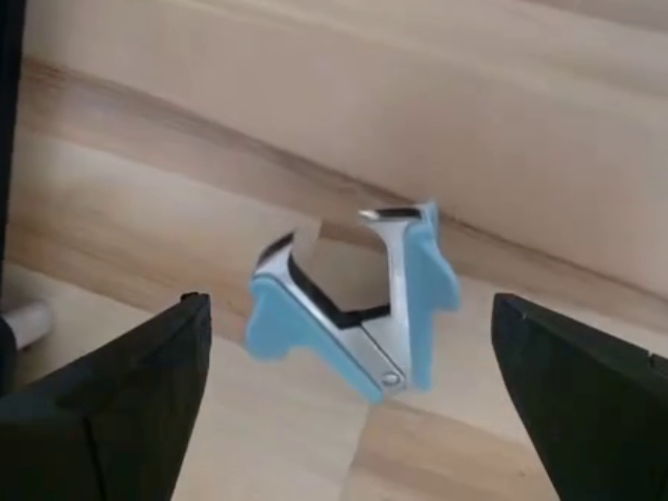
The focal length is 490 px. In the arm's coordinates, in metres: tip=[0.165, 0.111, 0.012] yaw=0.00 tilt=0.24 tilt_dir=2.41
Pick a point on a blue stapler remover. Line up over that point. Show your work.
Blue stapler remover: pixel (355, 318)
Where the gripper would land: (367, 283)
Error right in the picture ≈ -0.001 m
Error up in the picture ≈ -0.005 m
Picture right, in the arm's axes = (cos(yaw), sin(yaw)) = (cos(0.00), sin(0.00)) = (1.000, 0.000)
Picture up, in the arm's axes = (-sin(yaw), cos(yaw)) = (0.000, 1.000)
Move = error right × picture right + error up × picture up = -0.001 × (1.000, 0.000) + (-0.005) × (0.000, 1.000) = (-0.001, -0.005) m
Goal = tip + move = (0.165, 0.111) + (-0.001, -0.005) = (0.164, 0.106) m
Length of the move = √((-0.001)² + (-0.005)²) = 0.005 m
Lined up already (within 0.02 m)? 0.005 < 0.02, so yes
